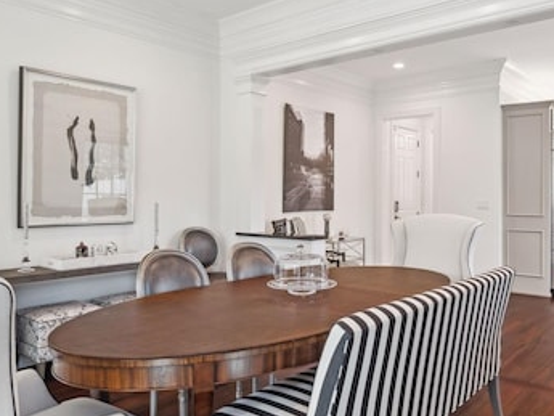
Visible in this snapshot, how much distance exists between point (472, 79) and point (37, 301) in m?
5.06

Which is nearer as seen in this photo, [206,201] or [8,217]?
[8,217]

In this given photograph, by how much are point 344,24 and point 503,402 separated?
9.42 feet

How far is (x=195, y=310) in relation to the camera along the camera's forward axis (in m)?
2.23

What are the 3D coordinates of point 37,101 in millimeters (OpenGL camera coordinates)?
(-1660, 752, -3799)

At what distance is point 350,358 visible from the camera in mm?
1451

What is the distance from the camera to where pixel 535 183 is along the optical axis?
18.4 ft

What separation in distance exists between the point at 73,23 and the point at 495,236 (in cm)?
487

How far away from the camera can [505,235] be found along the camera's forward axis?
585cm

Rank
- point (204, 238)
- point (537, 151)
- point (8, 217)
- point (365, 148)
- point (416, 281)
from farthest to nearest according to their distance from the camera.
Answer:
point (365, 148) > point (537, 151) > point (204, 238) > point (8, 217) > point (416, 281)

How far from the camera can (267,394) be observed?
194cm

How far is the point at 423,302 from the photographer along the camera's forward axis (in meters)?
1.69

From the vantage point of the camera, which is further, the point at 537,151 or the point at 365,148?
the point at 365,148

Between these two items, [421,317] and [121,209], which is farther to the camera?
[121,209]

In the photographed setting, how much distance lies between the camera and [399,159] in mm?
7034

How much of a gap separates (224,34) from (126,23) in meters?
0.95

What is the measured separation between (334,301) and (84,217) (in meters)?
2.46

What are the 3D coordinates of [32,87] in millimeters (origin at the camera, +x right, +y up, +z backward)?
(-1682, 847, -3774)

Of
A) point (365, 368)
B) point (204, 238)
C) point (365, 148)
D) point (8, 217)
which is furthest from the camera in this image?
point (365, 148)

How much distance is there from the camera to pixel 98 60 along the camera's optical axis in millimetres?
4167

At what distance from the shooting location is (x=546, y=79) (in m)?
6.35

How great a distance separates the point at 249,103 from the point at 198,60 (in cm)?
62

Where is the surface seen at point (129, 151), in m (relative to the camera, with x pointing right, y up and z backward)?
(-1.18, 0.46, -4.31)
